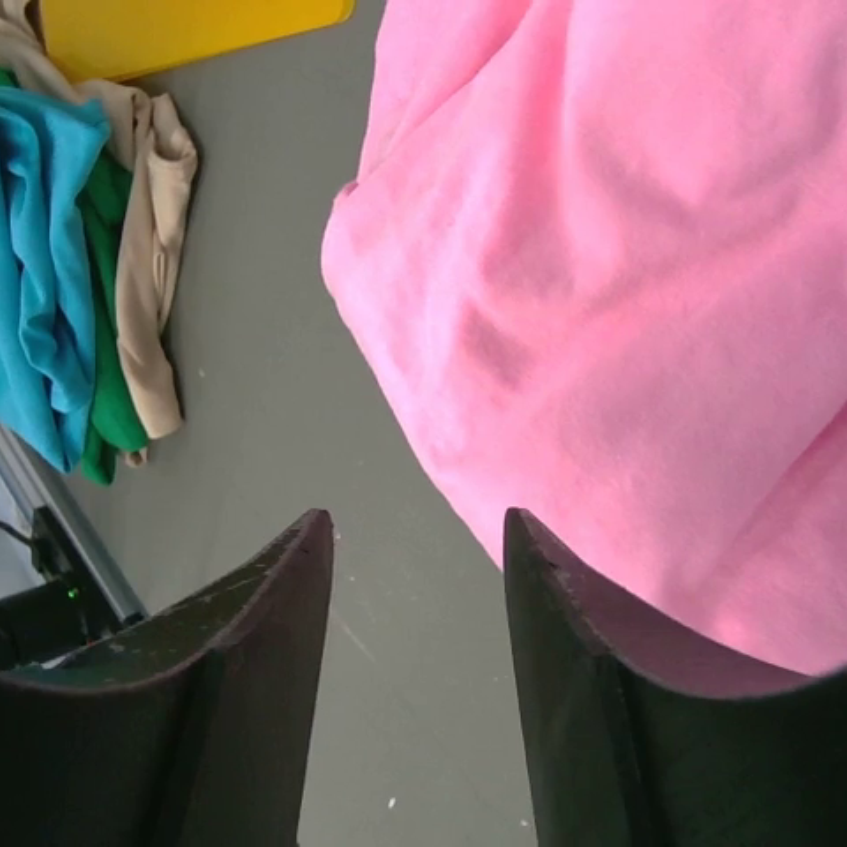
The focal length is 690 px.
Measured against the claw, the yellow sheet at pixel (113,39) lies left.
Only counting the approach direction, the yellow sheet at pixel (113,39) is forward of the fingertip plane by 307 mm.
